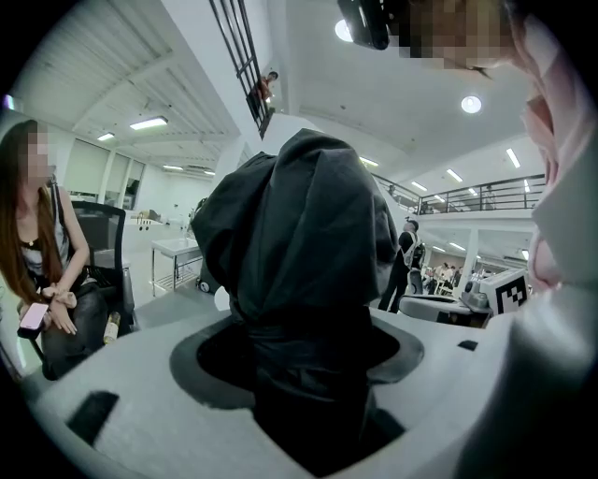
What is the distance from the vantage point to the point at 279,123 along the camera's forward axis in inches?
127.41

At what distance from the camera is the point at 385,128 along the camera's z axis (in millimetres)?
3891

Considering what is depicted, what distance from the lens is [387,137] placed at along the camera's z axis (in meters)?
4.210

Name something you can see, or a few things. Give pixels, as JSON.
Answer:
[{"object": "black umbrella", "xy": [300, 234]}]
